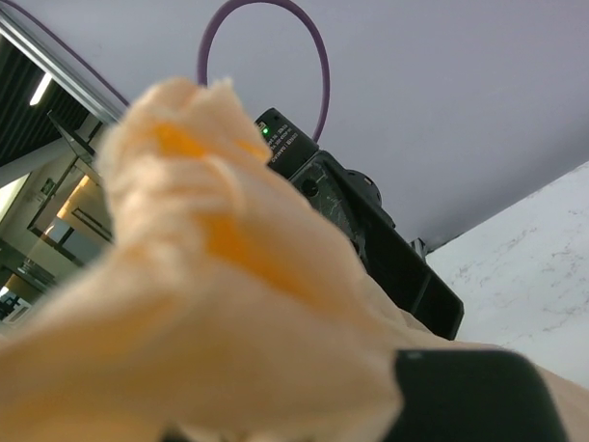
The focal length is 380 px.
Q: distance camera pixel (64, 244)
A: about 4.801 meters
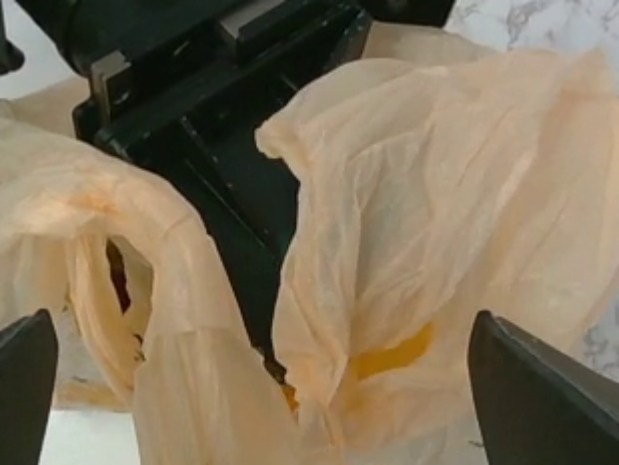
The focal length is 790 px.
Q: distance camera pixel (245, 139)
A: about 0.238 meters
